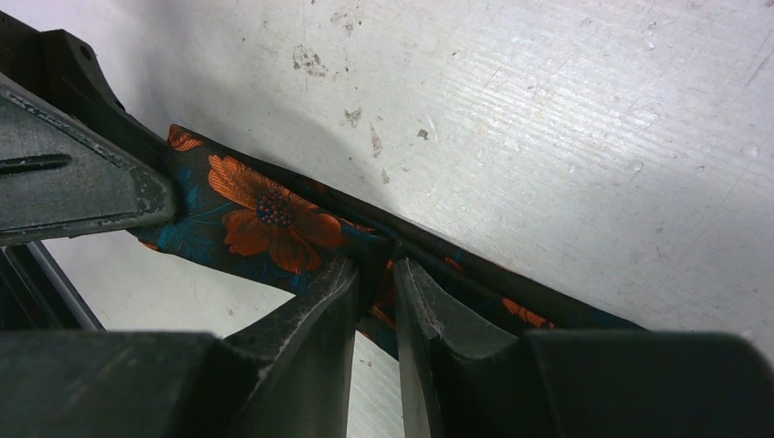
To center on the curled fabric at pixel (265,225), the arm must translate left.
